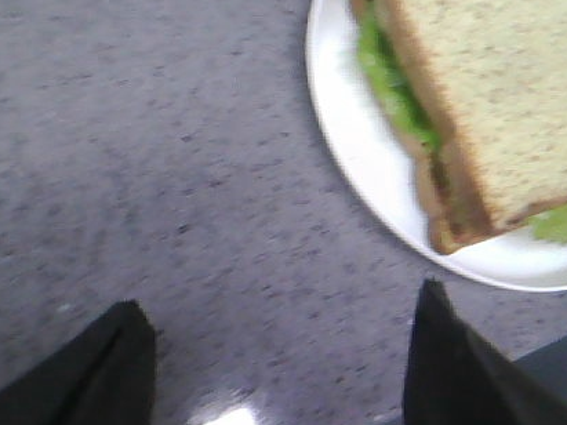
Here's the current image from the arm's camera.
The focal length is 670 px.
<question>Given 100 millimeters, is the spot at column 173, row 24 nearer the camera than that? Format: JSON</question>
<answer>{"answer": false}</answer>
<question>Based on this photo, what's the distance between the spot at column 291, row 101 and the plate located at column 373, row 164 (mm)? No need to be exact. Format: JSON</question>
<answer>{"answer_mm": 44}</answer>
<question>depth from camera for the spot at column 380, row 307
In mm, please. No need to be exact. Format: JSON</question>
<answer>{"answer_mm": 276}</answer>
